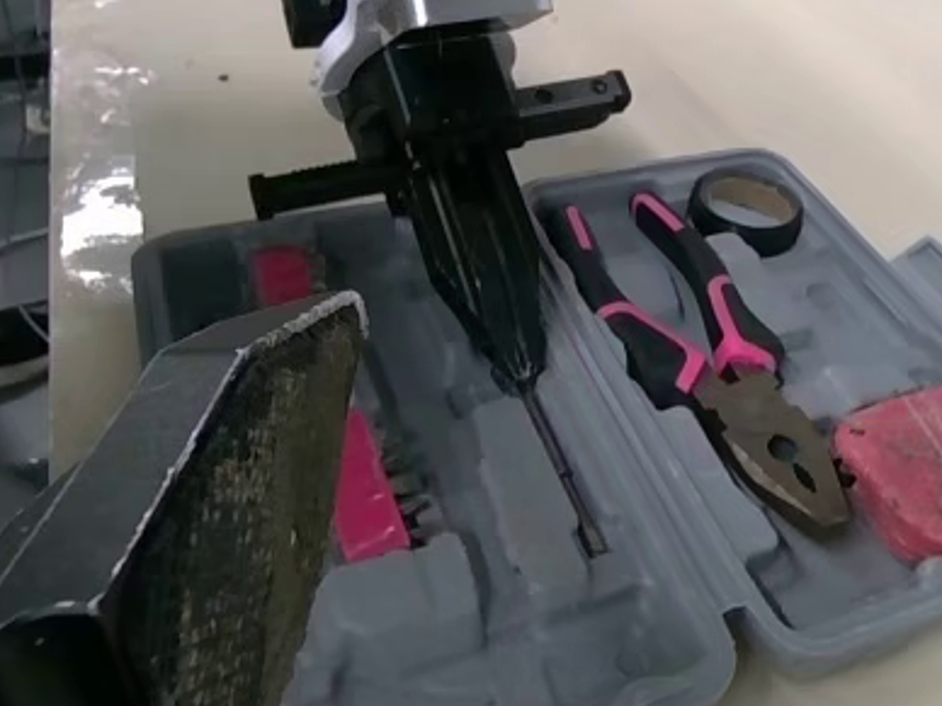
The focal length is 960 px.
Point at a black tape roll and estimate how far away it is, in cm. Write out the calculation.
Pixel: (739, 202)
Edges: (695, 189), (799, 229)
Size in the image = √((799 - 695)² + (229 - 189)²) = 111 px
Real size ≈ 4.2 cm
Distance = focal length · real size / size in the image = 960 · 4.2 / 111 = 36.3 cm
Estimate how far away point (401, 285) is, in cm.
31.7
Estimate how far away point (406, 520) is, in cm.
24.2
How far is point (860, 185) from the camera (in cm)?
41.8
